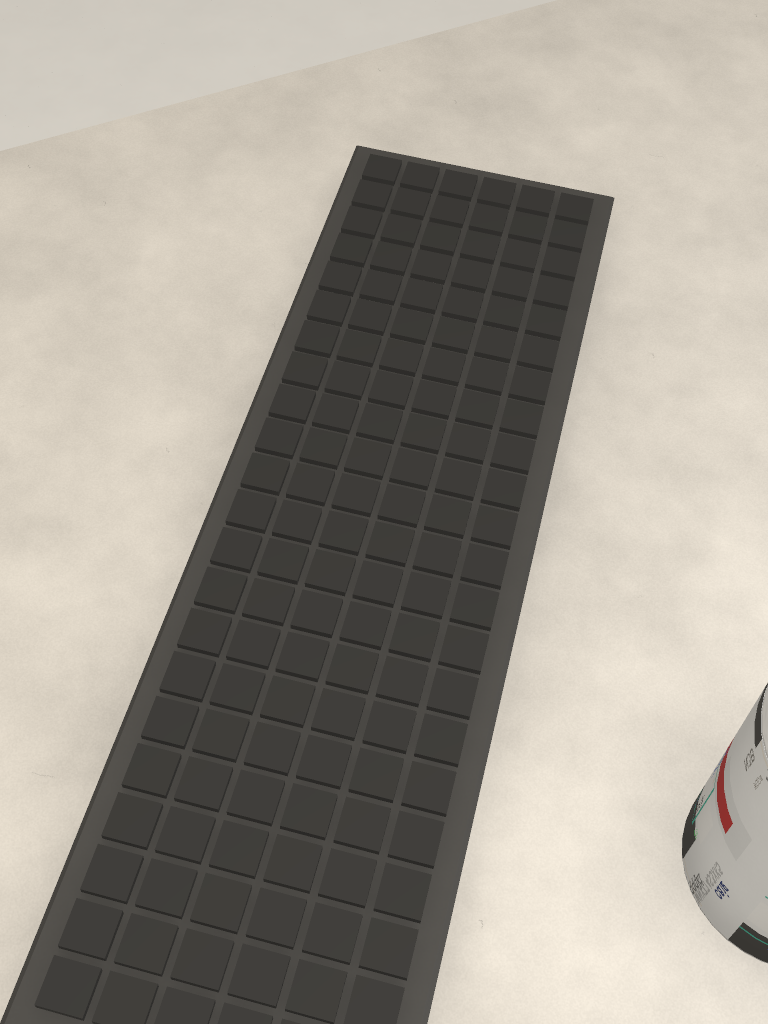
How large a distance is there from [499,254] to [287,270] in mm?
100

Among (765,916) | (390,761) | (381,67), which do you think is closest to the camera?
(765,916)

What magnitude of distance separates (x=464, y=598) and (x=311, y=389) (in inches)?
4.75

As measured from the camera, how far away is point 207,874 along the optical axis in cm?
43.4

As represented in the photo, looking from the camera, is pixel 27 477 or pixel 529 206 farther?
pixel 529 206

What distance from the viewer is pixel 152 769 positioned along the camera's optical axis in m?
0.46

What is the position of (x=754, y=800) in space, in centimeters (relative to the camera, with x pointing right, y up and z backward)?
(10.9, -8.5, -38.4)

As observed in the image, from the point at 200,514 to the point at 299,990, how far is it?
0.20m

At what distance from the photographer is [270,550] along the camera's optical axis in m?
0.51

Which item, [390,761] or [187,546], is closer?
[390,761]

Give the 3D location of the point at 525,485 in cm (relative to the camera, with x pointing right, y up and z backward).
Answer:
(5.8, 1.1, -53.3)

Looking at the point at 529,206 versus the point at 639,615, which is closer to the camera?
the point at 639,615

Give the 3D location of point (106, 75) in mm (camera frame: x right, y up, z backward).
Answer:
(-370, 581, -1741)

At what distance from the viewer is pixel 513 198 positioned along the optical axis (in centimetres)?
63.0

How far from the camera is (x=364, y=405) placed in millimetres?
554

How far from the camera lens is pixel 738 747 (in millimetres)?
399

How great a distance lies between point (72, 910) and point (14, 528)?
167 millimetres

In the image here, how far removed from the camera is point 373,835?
1.458 ft

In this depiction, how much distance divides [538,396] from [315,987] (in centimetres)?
26.0

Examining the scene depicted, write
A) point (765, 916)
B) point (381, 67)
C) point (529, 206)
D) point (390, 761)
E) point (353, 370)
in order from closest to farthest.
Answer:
point (765, 916), point (390, 761), point (353, 370), point (529, 206), point (381, 67)

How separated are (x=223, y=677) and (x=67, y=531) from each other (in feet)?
0.34

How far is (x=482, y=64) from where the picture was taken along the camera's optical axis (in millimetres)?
709

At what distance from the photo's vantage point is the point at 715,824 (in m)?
0.42
